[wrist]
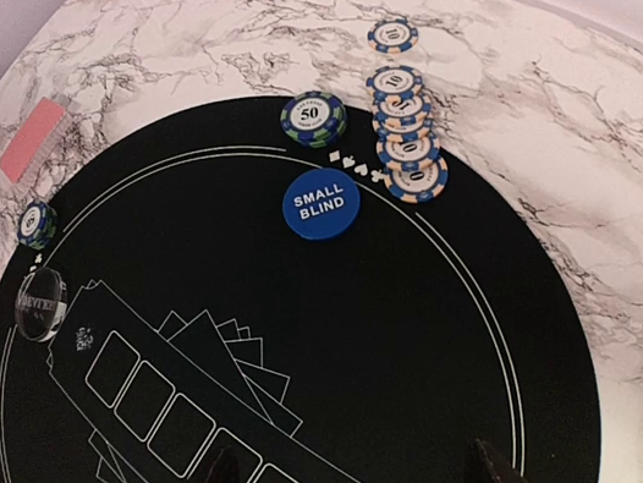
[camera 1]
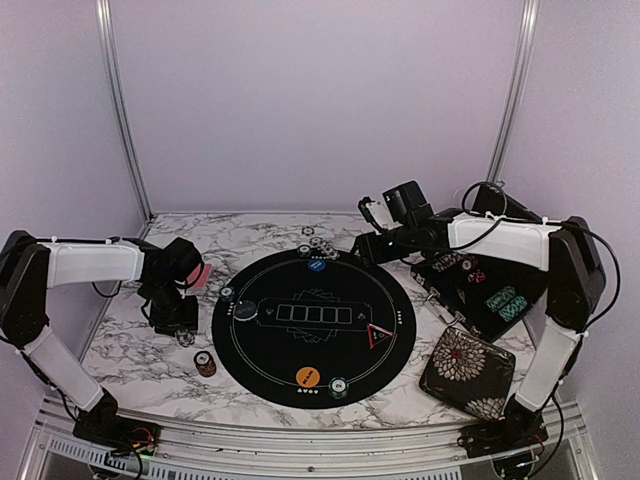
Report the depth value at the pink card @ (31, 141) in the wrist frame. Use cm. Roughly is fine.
33 cm
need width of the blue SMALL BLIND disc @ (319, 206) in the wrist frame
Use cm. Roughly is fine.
5 cm
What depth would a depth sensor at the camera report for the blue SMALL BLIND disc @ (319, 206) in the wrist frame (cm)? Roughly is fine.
26 cm
